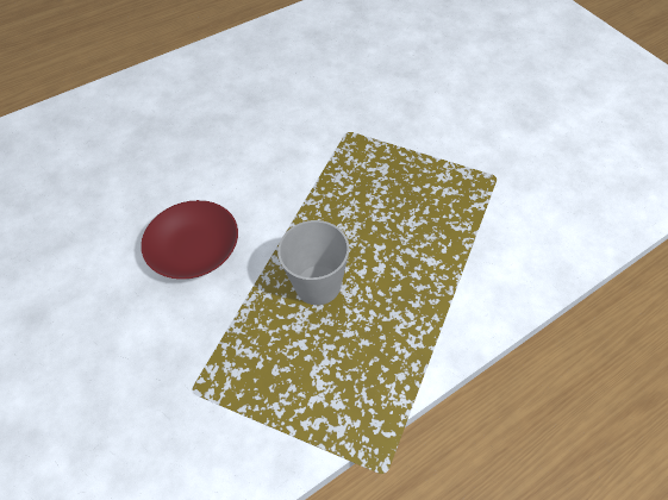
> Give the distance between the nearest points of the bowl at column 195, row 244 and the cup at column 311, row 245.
9 cm
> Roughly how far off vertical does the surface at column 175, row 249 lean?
90°
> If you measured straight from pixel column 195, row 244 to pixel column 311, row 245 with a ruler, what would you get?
18 cm
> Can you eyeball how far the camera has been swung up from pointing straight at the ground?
33°
